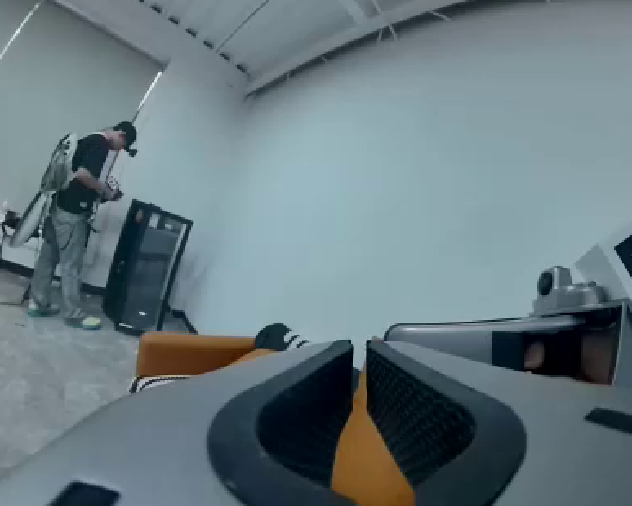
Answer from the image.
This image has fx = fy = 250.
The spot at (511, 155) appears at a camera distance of 2.4 feet.
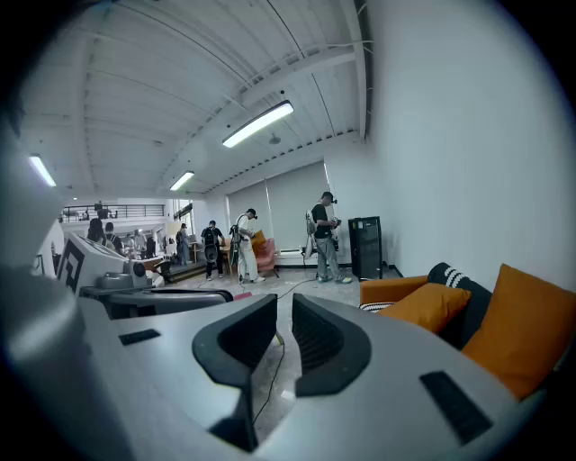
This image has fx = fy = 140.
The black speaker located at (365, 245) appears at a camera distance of 6.4 feet.
